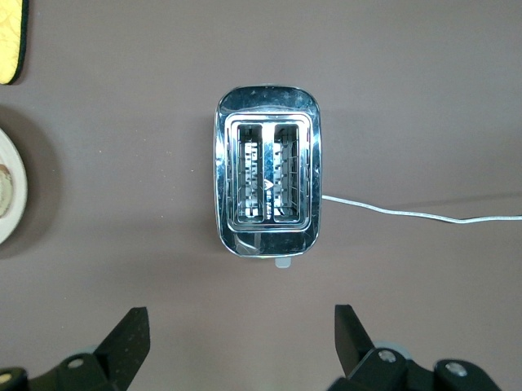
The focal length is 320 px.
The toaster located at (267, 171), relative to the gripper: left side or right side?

Right

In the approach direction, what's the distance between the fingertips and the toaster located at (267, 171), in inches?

11.5 inches

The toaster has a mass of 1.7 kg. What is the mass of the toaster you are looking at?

The toaster has a mass of 1.7 kg.

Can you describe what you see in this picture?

A shiny metal two-slot toaster with a white cord sits on a plain grey surface, with part of a white plate and a yellow item with a dark edge at the left and my two black gripper fingers at the bottom.

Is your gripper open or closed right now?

My gripper is open, with its two jaws spread well apart.

